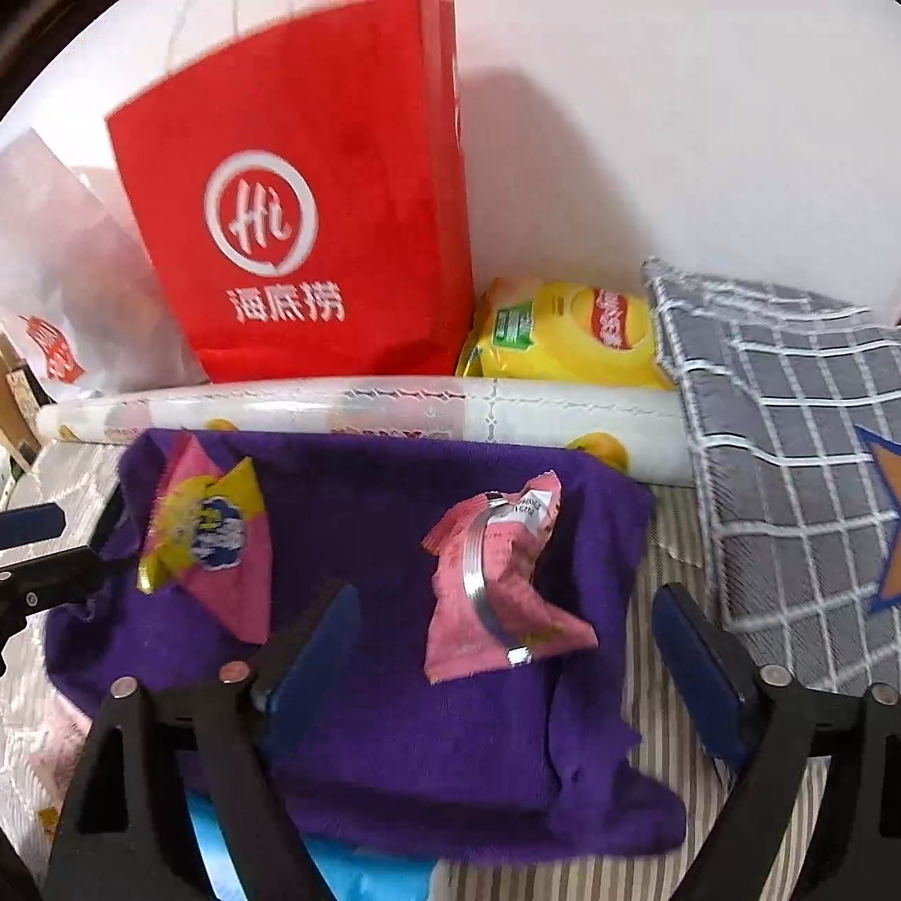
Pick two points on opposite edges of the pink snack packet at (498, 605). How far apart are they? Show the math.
Actual size ~ 8.2 cm
Endpoints: (473, 497), (513, 665)
Size in the image = sqrt((513 - 473)**2 + (665 - 497)**2) = 173 px
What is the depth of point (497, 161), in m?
0.260
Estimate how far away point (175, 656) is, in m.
0.180
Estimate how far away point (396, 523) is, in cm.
23.6
